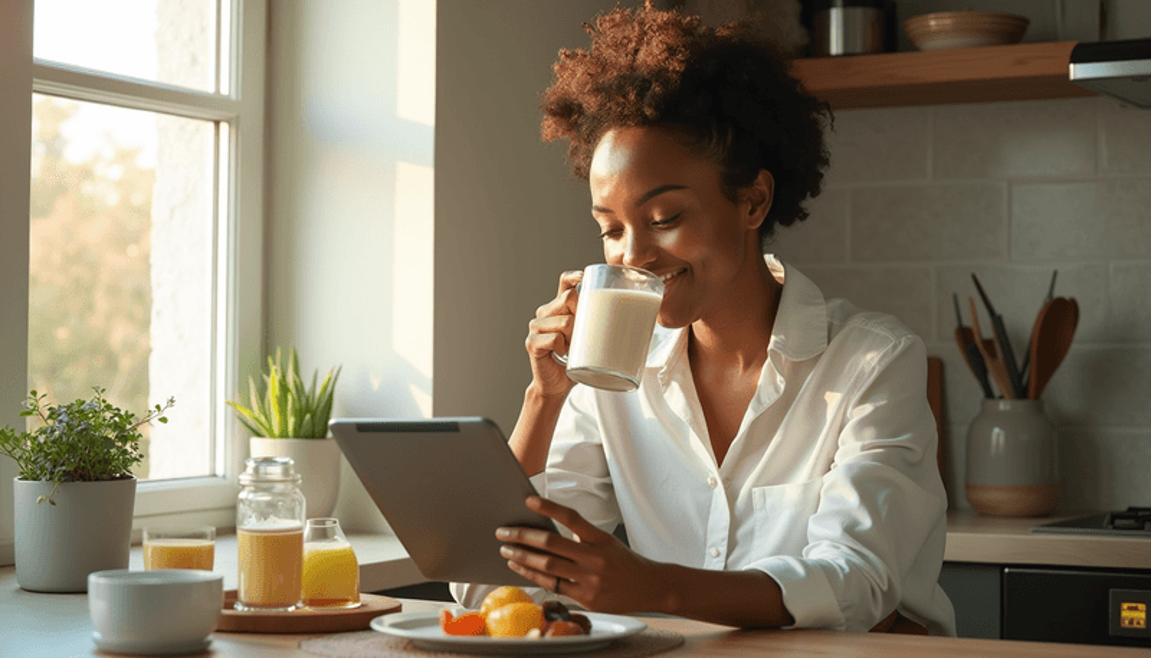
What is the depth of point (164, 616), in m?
1.25
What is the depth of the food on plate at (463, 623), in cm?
128.8
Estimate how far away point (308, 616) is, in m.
1.38
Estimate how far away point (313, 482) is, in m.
2.44
